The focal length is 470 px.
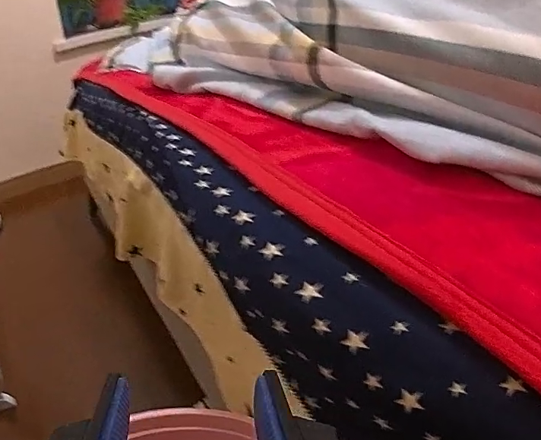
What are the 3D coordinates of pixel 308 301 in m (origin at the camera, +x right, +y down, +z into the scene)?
(0.020, 0.042, 0.243)

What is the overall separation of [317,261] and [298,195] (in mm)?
57

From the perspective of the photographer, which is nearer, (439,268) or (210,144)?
(439,268)

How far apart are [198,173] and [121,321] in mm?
667

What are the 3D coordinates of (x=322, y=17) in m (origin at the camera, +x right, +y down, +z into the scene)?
(0.052, -0.182, 0.392)

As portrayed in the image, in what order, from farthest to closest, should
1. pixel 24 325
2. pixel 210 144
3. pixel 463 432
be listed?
1. pixel 24 325
2. pixel 210 144
3. pixel 463 432

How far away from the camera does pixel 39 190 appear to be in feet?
5.05

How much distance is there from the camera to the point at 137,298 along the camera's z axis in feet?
3.27

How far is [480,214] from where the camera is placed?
23.9cm

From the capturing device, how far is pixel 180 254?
1.467 feet

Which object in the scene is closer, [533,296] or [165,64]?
[533,296]

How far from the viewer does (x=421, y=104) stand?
0.992 feet

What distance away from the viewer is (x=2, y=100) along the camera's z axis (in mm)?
1358

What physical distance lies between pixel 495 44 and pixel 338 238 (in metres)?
0.16

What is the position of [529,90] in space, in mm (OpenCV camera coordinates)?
(151, -77, 233)

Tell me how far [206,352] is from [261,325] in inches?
8.42

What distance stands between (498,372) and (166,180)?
0.35 meters

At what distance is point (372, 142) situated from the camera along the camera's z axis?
13.30 inches

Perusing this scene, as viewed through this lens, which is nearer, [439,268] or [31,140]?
[439,268]

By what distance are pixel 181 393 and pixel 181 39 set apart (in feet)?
1.85

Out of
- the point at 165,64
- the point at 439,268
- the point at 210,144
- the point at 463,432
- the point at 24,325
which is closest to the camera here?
the point at 463,432

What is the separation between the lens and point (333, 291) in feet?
0.77

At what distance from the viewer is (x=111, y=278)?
1.07 meters
